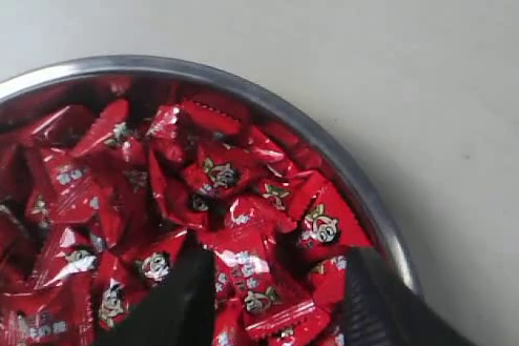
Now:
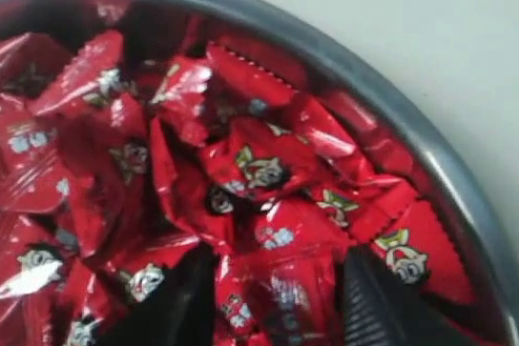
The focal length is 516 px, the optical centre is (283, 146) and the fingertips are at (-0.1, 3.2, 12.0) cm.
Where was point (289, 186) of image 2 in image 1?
[240, 183]
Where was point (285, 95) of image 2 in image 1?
[235, 126]
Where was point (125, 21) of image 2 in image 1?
[128, 92]
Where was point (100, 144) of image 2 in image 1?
[116, 169]
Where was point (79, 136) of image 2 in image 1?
[103, 166]
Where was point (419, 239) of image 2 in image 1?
[330, 209]
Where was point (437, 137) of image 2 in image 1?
[330, 138]
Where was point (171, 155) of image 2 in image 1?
[163, 173]
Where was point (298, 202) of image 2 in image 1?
[250, 195]
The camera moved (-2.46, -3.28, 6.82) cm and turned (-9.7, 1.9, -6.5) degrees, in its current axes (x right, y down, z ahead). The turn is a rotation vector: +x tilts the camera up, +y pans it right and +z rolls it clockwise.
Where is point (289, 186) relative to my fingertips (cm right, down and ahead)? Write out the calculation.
Same point in image 1: (240, 183)
Lens distortion: small
With the camera's turn undone = (240, 183) rotated by (9.7, -1.9, 6.5) degrees = (224, 89)
Parallax in y = 89 - 186 = -97 px
Pixels from centre = 89 - 146 = -57 px
Depth = (focal length · move down - pixels from centre · move ahead) / parallax = (516 · (-3.28) - (-57) · 6.82) / (-97) = (-1692.48 - (-388.74)) / (-97) = -1303.74 / (-97) = 13.4 cm
Right of the camera = (x - centre x) · depth / focal length = (289 - 283) · 13.4 / 516 = 0.2 cm
Down from the camera = (y - centre y) · depth / focal length = (186 - 146) · 13.4 / 516 = 1.0 cm
From the fingertips = (right, down, depth) - fingertips = (0.2, 1.0, 13.4) - (-0.1, 3.2, 12.0) = (0.3, -2.2, 1.4) cm
Between the fingers? no
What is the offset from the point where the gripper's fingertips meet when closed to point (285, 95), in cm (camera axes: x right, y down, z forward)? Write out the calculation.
Same point in image 1: (235, 126)
Lens distortion: small
With the camera's turn undone = (235, 126) rotated by (9.7, -1.9, 6.5) degrees = (224, 31)
Parallax in y = 31 - 95 = -64 px
Pixels from centre = 31 - 146 = -115 px
Depth = (focal length · move down - pixels from centre · move ahead) / parallax = (516 · (-3.28) - (-115) · 6.82) / (-64) = (-1692.48 - (-784.3)) / (-64) = -908.18 / (-64) = 14.2 cm
Right of the camera = (x - centre x) · depth / focal length = (285 - 283) · 14.2 / 516 = 0.1 cm
Down from the camera = (y - centre y) · depth / focal length = (95 - 146) · 14.2 / 516 = -1.4 cm
From the fingertips = (right, down, depth) - fingertips = (0.1, -1.4, 14.2) - (-0.1, 3.2, 12.0) = (0.2, -4.6, 2.2) cm
Between the fingers? no
